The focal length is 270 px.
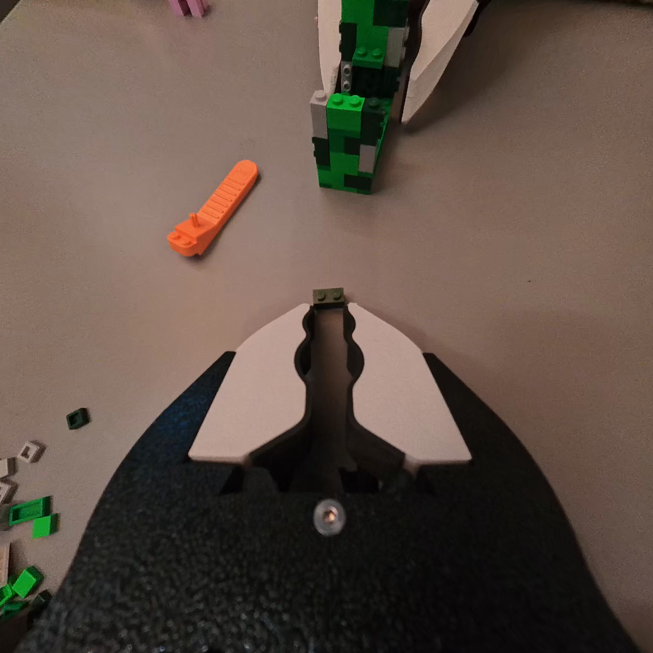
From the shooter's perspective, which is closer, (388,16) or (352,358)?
(352,358)

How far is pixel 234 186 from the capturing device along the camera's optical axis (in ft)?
0.551

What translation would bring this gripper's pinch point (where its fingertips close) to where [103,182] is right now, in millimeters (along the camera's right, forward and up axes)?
(-149, 38, 87)

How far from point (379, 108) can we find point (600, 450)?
18.1cm

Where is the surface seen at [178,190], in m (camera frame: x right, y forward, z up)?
(-0.095, 0.176, 0.088)

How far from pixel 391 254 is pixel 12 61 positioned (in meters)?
0.346

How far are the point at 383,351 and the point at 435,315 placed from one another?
6.3cm

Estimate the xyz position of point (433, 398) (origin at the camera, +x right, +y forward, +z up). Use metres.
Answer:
(0.031, 0.078, -0.021)

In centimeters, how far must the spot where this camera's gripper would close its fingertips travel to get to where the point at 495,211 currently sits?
11.4

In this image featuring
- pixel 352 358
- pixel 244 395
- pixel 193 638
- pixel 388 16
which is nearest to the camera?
pixel 193 638

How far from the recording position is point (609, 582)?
109 mm

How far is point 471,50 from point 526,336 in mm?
208

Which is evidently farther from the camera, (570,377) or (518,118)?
(518,118)

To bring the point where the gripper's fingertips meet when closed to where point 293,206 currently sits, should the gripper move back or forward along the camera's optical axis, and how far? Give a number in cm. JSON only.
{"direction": "forward", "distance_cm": 2.4}

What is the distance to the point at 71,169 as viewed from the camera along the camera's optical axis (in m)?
0.187

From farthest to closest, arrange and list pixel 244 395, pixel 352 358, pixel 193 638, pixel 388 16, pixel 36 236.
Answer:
pixel 36 236
pixel 388 16
pixel 352 358
pixel 244 395
pixel 193 638

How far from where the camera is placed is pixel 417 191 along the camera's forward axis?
0.165 meters

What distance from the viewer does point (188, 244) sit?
152mm

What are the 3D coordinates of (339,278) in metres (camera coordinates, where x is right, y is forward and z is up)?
(0.007, 0.153, 0.027)

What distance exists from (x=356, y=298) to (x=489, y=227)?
87mm

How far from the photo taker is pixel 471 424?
2.78 inches

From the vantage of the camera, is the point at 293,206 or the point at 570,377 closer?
the point at 570,377

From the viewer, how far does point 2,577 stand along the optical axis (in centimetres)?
11.8

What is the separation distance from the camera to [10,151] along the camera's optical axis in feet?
0.639

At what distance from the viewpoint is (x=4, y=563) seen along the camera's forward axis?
121 mm

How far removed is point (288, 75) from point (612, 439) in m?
0.290

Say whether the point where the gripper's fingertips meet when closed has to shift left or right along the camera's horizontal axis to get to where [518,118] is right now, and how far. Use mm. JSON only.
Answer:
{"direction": "right", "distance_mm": 122}
